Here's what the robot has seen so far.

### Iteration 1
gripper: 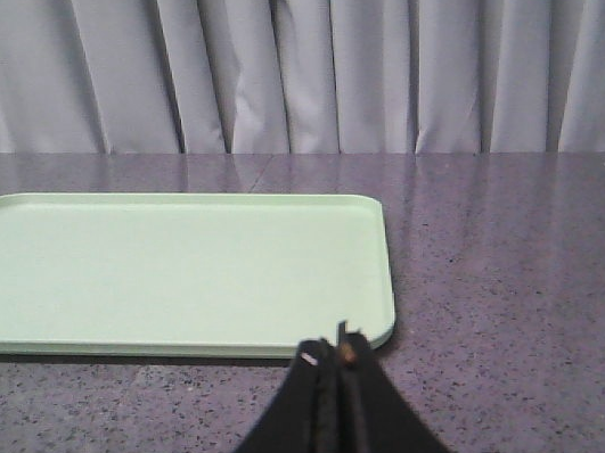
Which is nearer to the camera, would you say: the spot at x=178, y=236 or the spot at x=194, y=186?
Of the spot at x=178, y=236 and the spot at x=194, y=186, the lower depth value goes to the spot at x=178, y=236.
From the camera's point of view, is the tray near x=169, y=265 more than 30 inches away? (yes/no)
No
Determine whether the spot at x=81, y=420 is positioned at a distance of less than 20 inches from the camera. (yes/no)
Yes

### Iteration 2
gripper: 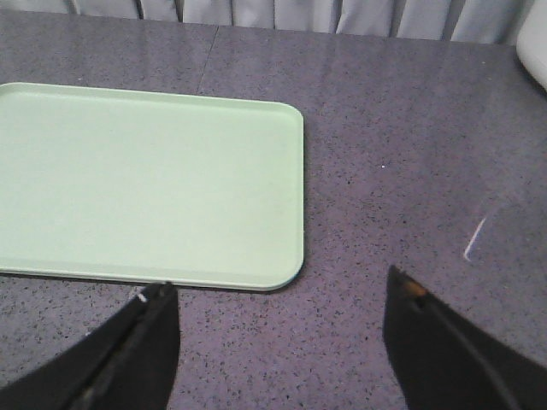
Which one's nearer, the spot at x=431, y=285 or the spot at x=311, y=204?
In this photo, of the spot at x=431, y=285 and the spot at x=311, y=204, the one closer to the camera is the spot at x=431, y=285.
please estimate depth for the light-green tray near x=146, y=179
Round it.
The light-green tray near x=146, y=179 appears at a camera distance of 16 inches.
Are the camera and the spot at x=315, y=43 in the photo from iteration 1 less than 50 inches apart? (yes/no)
Yes
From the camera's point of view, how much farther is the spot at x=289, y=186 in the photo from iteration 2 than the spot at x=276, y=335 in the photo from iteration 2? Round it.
With the spot at x=276, y=335 in the photo from iteration 2 set to zero depth, the spot at x=289, y=186 in the photo from iteration 2 sits at 4 inches.

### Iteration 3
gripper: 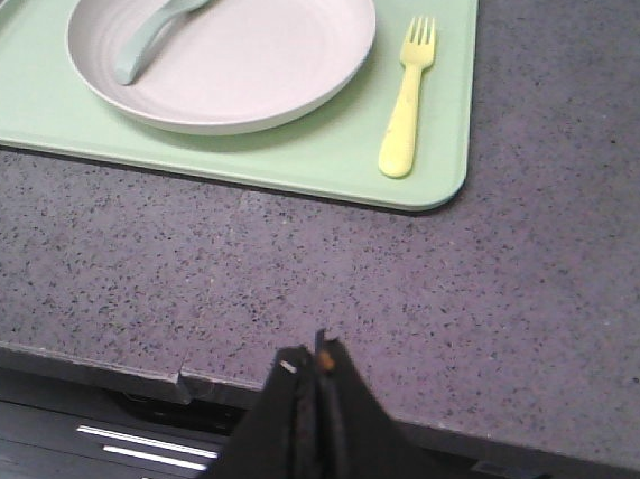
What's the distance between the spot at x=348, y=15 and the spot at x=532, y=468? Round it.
The segment joining the spot at x=348, y=15 and the spot at x=532, y=468 has a length of 13 inches.
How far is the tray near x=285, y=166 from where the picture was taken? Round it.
From the lens, the tray near x=285, y=166 is about 14 inches away.
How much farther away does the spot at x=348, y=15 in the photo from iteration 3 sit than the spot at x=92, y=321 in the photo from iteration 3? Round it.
Relative to the spot at x=92, y=321 in the photo from iteration 3, the spot at x=348, y=15 in the photo from iteration 3 is further back by 5 inches.
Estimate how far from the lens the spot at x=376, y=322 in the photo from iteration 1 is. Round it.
Along the camera's viewing axis, the spot at x=376, y=322 in the photo from iteration 1 is 13 inches out.
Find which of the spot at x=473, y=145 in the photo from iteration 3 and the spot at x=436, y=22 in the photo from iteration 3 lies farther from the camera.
Between the spot at x=473, y=145 in the photo from iteration 3 and the spot at x=436, y=22 in the photo from iteration 3, the object deeper in the scene is the spot at x=436, y=22 in the photo from iteration 3.
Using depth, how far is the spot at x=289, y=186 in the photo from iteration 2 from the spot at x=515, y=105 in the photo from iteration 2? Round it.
A straight line from the spot at x=289, y=186 in the photo from iteration 2 to the spot at x=515, y=105 in the photo from iteration 2 would be 14 inches long.
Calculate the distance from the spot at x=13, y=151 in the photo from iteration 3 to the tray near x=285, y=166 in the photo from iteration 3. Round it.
Between the spot at x=13, y=151 in the photo from iteration 3 and the tray near x=285, y=166 in the photo from iteration 3, the distance is 7 inches.
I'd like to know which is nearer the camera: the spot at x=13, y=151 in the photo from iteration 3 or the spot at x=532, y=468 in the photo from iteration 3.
Of the spot at x=13, y=151 in the photo from iteration 3 and the spot at x=532, y=468 in the photo from iteration 3, the lower depth value goes to the spot at x=532, y=468 in the photo from iteration 3.
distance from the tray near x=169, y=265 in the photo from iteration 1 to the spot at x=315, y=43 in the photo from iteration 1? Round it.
The tray near x=169, y=265 in the photo from iteration 1 and the spot at x=315, y=43 in the photo from iteration 1 are 16 inches apart.
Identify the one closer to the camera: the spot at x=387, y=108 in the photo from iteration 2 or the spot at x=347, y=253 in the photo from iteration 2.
Comparing how far the spot at x=387, y=108 in the photo from iteration 2 and the spot at x=347, y=253 in the photo from iteration 2 are from the camera, the nearer is the spot at x=347, y=253 in the photo from iteration 2.
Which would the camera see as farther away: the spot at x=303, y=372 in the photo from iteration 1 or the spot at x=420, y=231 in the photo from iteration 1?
Between the spot at x=420, y=231 in the photo from iteration 1 and the spot at x=303, y=372 in the photo from iteration 1, the one that lies farther from the camera is the spot at x=420, y=231 in the photo from iteration 1.
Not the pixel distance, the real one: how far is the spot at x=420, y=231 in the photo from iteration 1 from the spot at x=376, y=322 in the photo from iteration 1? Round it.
The real-world distance between the spot at x=420, y=231 in the photo from iteration 1 and the spot at x=376, y=322 in the photo from iteration 1 is approximately 7 inches.
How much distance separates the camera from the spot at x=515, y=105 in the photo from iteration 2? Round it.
Judging by eye, the spot at x=515, y=105 in the photo from iteration 2 is 22 inches from the camera.
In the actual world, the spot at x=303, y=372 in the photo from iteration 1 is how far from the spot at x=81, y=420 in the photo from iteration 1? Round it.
The spot at x=303, y=372 in the photo from iteration 1 and the spot at x=81, y=420 in the photo from iteration 1 are 8 inches apart.
